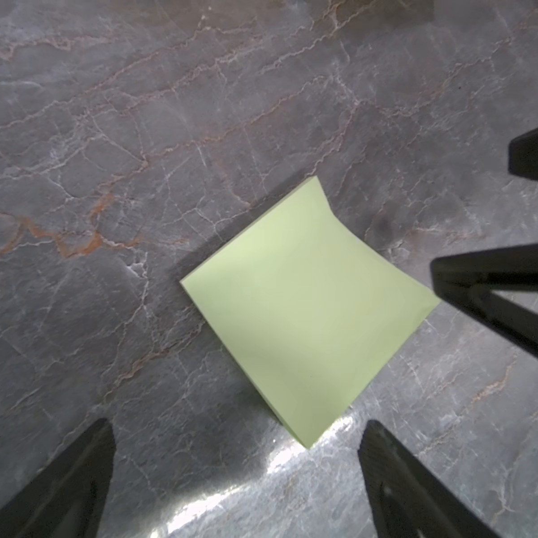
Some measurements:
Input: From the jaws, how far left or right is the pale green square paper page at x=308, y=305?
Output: About 1.3 in to the right, I think.
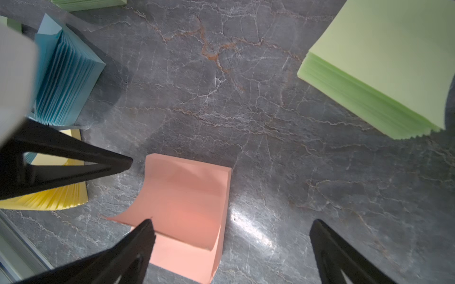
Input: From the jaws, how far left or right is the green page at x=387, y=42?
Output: About 3.9 in to the right, I think.
